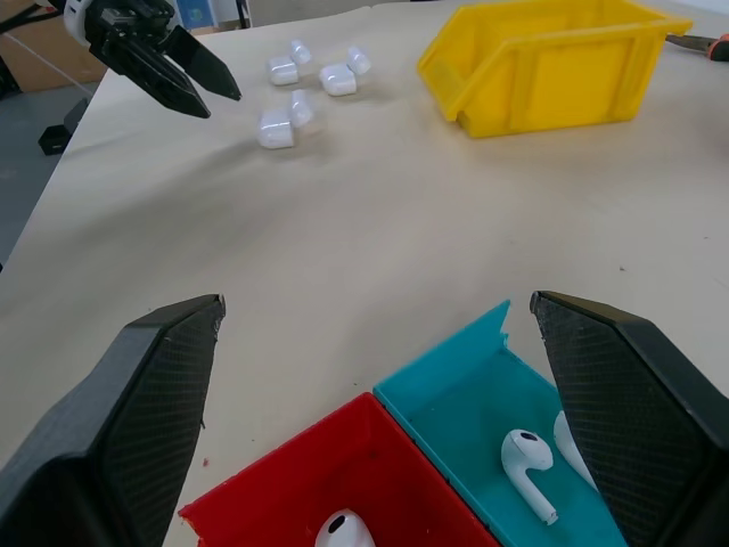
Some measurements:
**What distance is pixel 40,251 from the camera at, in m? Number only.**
0.308

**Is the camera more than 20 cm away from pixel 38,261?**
yes

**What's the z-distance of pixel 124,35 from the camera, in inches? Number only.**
12.5

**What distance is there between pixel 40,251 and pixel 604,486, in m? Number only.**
0.352

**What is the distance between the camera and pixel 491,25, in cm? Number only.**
41.1

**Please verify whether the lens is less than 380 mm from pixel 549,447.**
yes

